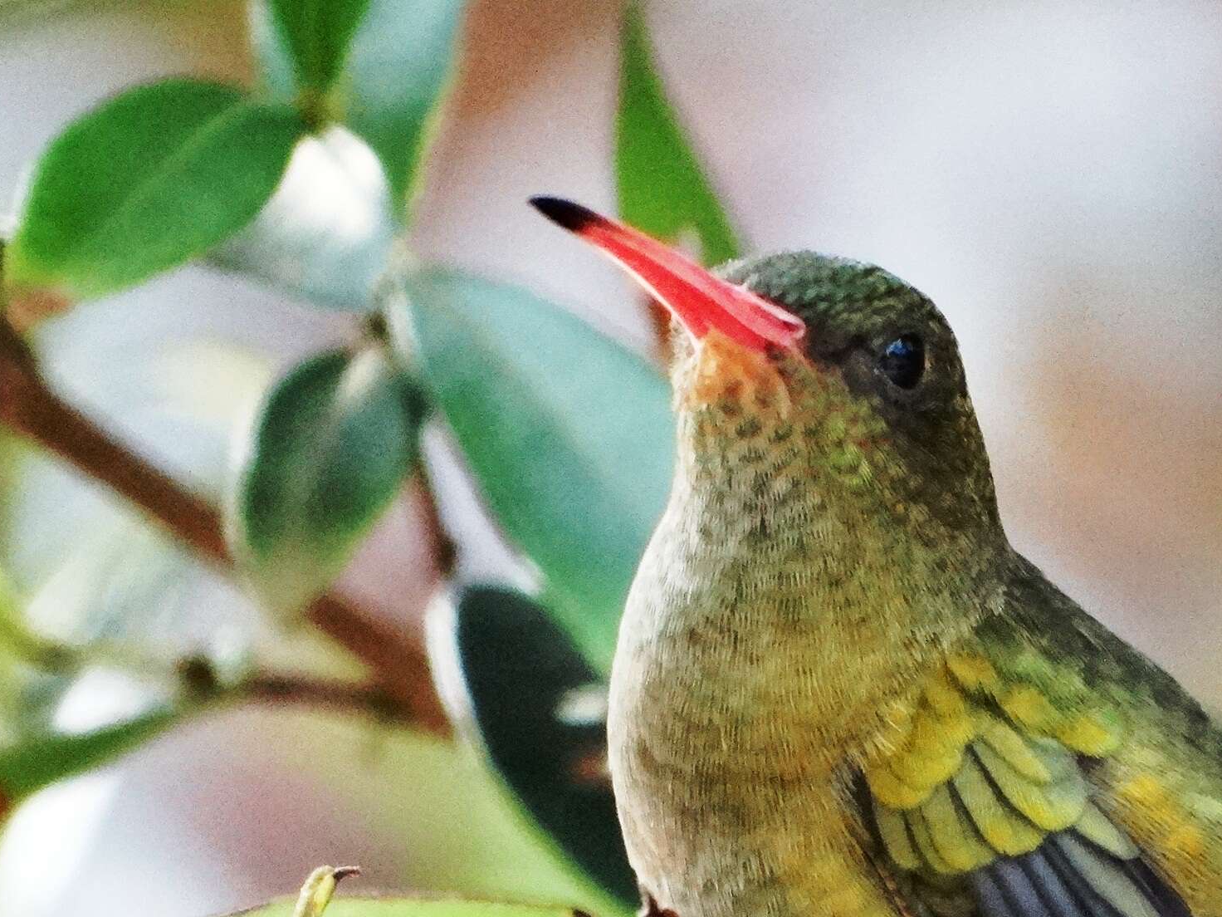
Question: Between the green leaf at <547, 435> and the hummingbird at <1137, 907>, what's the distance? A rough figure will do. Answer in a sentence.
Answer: In the real scene, the green leaf at <547, 435> and the hummingbird at <1137, 907> are separated by 2 in, point to point.

